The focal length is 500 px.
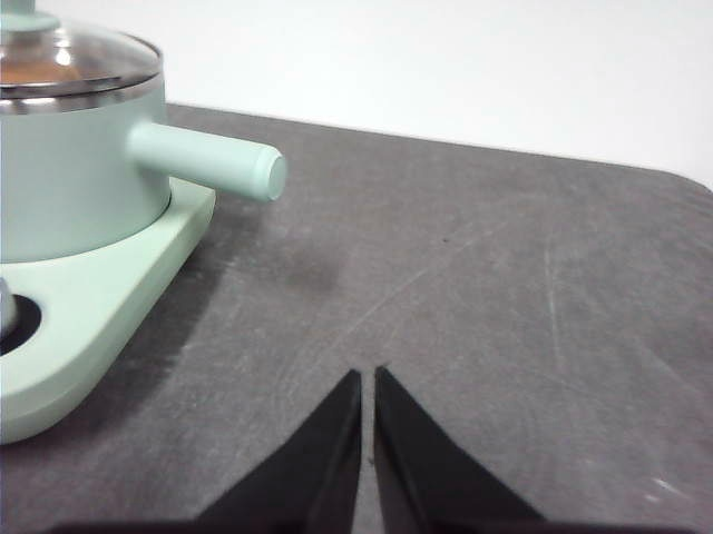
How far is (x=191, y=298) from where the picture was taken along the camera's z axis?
0.346 meters

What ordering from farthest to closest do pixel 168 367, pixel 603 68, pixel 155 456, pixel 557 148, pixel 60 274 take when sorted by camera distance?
pixel 557 148 → pixel 603 68 → pixel 168 367 → pixel 60 274 → pixel 155 456

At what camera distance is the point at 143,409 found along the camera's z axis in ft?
0.868

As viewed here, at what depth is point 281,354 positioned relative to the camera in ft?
1.024

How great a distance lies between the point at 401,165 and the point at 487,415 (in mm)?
385

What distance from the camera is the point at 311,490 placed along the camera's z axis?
0.073 m

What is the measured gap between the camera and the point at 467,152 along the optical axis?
679 mm

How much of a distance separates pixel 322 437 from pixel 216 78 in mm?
699

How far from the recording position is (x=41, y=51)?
0.255 m

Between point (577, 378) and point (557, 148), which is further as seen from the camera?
point (557, 148)

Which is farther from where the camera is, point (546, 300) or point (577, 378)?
point (546, 300)

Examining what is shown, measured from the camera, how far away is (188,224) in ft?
1.081

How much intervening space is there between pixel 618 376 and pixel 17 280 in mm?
358

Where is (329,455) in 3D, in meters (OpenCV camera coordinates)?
(-0.006, 0.031, 0.081)

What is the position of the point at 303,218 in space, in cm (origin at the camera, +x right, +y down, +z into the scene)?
(-5.7, -4.4, 46.6)

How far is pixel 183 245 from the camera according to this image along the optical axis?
1.072ft

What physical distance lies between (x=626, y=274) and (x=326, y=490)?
44.7cm
